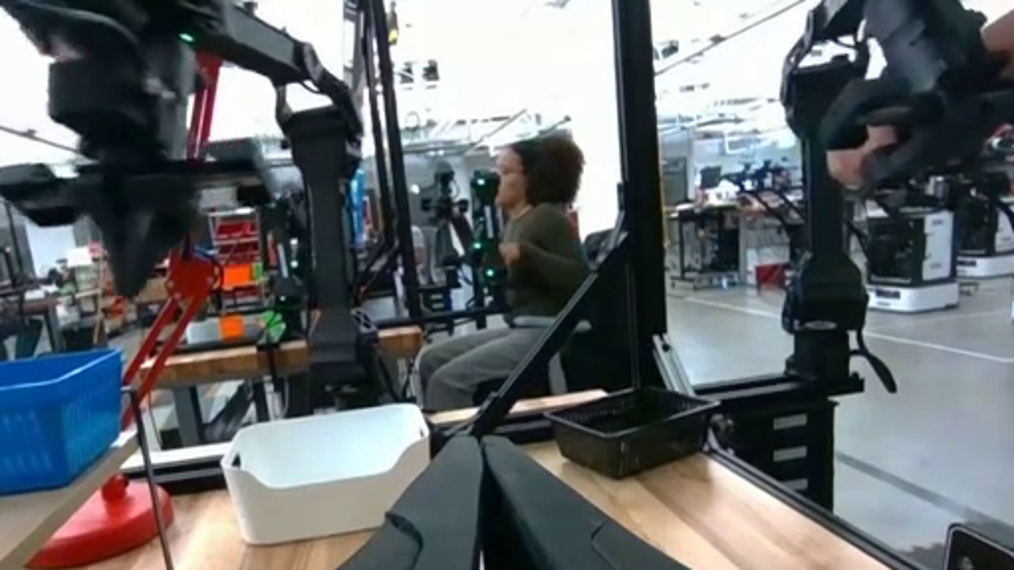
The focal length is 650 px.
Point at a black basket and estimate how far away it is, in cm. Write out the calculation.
Position in the image: (630, 431)
Endpoints: (561, 452), (717, 406)
Size in the image = √((717 - 561)² + (452 - 406)²) = 163 px
Physical size ≈ 17.2 cm
Distance from the camera = focal length × physical size / size in the image = 650 × 17.2 / 163 = 68.6 cm
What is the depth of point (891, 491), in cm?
235.4
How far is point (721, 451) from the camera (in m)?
0.678
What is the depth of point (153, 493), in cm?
57.6
